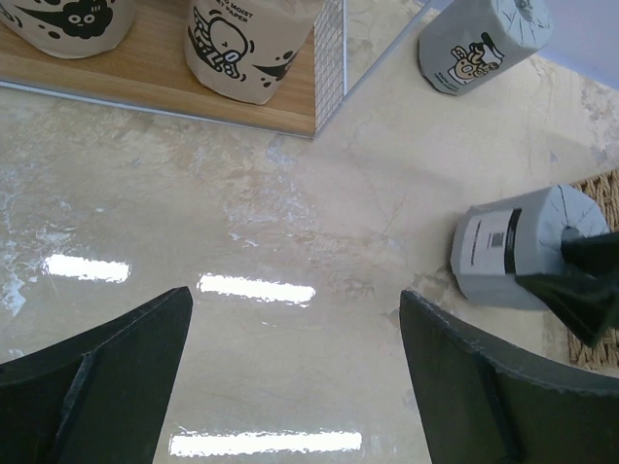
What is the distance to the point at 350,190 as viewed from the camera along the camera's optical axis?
1.352 ft

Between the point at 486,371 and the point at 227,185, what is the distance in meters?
0.317

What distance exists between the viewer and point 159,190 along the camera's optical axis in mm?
338

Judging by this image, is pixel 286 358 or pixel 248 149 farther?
pixel 248 149

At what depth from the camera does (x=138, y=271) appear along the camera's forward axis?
1.041 ft

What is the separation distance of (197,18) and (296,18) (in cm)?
8.2

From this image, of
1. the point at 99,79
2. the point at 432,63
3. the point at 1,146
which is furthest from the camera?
the point at 432,63

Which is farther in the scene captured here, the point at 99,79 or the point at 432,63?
the point at 432,63

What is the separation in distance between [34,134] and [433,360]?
352mm

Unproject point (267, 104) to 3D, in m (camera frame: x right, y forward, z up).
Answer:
(-0.043, 0.382, 0.128)

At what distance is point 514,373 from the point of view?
0.070m

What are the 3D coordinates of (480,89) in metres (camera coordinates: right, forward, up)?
(0.241, 0.529, 0.202)

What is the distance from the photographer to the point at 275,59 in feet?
1.032

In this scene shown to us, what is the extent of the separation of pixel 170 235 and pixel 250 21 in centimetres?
18.4

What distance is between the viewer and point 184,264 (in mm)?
332

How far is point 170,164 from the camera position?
1.139 feet

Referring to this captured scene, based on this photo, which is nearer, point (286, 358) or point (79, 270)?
point (79, 270)

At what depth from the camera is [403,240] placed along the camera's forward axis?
423 mm

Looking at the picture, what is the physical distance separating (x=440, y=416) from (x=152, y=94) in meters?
0.347

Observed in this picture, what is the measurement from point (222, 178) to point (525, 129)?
1.476 feet

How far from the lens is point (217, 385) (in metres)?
0.320

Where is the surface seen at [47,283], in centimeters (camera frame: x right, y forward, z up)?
(-20.2, 29.2, -4.0)

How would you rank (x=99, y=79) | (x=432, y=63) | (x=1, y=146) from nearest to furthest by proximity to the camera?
(x=1, y=146) → (x=99, y=79) → (x=432, y=63)
